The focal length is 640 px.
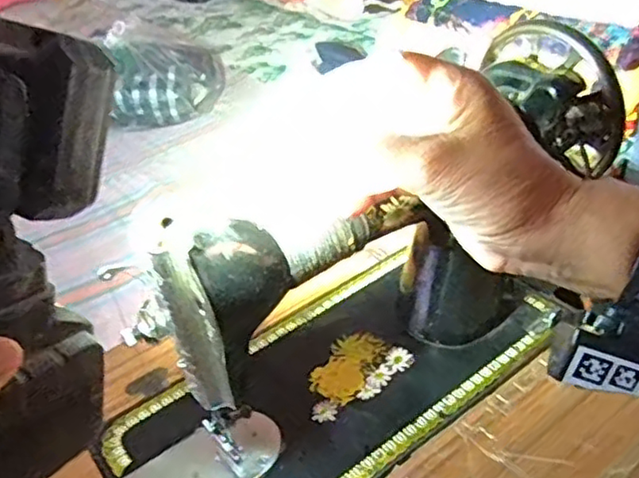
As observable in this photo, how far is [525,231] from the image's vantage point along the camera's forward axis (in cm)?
29.0

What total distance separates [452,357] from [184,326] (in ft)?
0.767

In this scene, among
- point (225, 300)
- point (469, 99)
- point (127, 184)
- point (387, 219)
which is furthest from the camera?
point (127, 184)

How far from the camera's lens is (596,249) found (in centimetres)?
28.3

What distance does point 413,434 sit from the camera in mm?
449

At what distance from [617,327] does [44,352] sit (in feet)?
0.860

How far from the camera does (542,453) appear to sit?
16.59 inches

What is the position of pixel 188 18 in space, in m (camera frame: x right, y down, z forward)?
(-0.344, -0.579, 1.717)

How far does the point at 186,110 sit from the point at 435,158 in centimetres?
96.7

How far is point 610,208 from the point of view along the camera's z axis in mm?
286

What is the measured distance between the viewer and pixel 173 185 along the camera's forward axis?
3.341 ft

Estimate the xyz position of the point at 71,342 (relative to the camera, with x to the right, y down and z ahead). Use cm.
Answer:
(-10.8, 4.6, 27.8)

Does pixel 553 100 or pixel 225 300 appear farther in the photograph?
pixel 553 100

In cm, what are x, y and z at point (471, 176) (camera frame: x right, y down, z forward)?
(6.9, -2.8, 28.7)

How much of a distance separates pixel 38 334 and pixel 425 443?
0.283 metres

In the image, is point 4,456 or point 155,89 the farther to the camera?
point 155,89

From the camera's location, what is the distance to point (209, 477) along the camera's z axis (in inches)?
17.32

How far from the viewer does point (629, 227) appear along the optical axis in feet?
0.915

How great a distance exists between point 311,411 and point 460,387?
115 millimetres

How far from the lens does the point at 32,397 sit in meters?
0.261

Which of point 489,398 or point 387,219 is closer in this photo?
point 387,219

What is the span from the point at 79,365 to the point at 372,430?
241 mm

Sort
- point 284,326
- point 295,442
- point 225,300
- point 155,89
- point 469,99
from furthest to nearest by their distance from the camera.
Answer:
1. point 155,89
2. point 284,326
3. point 295,442
4. point 225,300
5. point 469,99
